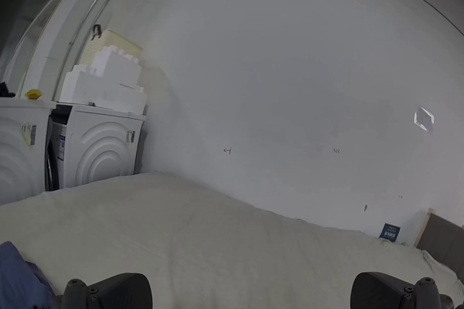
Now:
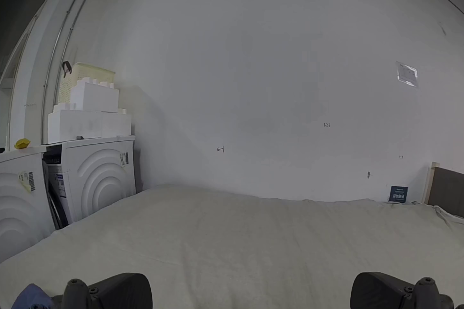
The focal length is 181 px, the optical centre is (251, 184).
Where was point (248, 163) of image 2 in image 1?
[251, 171]
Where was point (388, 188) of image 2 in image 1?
[381, 225]
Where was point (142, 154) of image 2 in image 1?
[149, 136]
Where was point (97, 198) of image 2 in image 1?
[94, 169]
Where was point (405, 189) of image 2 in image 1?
[398, 229]
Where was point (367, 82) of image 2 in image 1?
[384, 118]
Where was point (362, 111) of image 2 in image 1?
[373, 145]
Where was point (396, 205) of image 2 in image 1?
[386, 243]
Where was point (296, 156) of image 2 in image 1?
[299, 175]
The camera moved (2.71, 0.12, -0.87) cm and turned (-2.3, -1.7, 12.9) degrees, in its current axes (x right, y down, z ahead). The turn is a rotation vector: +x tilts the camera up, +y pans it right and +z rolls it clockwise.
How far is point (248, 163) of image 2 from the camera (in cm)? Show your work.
In image 1: (251, 171)
Lens distortion: small
Corrected for the turn = (251, 171) rotated by (2.3, 1.7, -12.9) degrees = (253, 163)
Shift in x = 253 − 248 = 5 px, too small to triangulate
Estimated depth ≈ 110.0 cm
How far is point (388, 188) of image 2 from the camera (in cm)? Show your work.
In image 1: (381, 225)
Lens distortion: too large to triangulate
Estimated depth ≈ 104.7 cm
